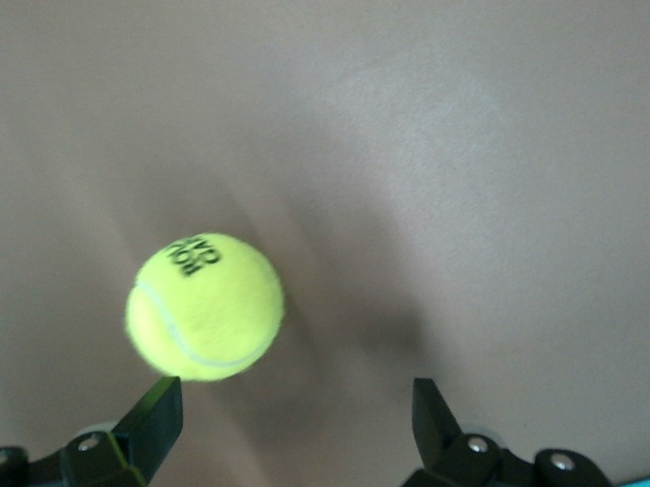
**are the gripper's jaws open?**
yes, there's a wide gap between them.

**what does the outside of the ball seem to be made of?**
fuzzy felt

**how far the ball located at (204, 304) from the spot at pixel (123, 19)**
6.3 inches

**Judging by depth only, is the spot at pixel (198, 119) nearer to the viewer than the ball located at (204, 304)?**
no

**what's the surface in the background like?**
it's a plain, smooth greyish surface with some soft shadows on it.

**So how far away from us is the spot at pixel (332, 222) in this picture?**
8.0 inches

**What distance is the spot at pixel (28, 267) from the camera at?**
8.8 inches

